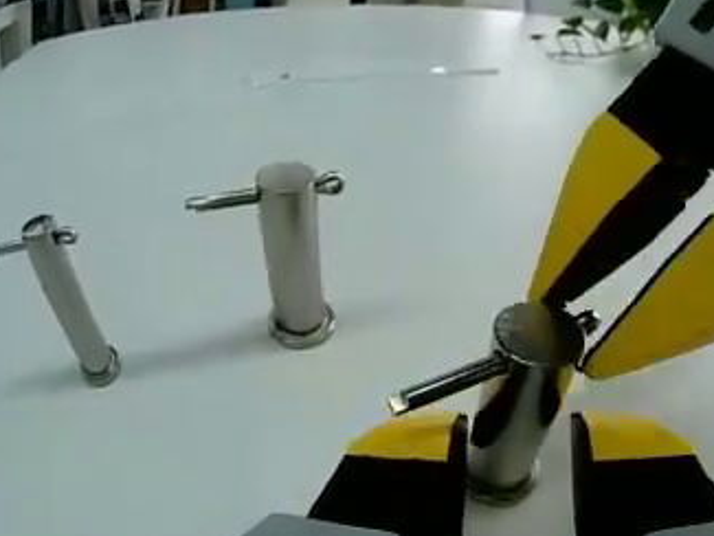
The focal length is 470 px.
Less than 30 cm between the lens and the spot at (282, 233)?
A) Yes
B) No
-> A)
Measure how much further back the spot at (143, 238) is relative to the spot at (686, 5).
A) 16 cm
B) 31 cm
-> A)
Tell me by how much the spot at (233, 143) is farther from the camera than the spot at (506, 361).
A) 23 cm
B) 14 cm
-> A)
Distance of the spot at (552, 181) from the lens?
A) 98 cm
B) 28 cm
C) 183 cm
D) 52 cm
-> B)
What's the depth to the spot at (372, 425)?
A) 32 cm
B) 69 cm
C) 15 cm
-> C)
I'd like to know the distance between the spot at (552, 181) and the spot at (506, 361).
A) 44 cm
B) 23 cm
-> B)
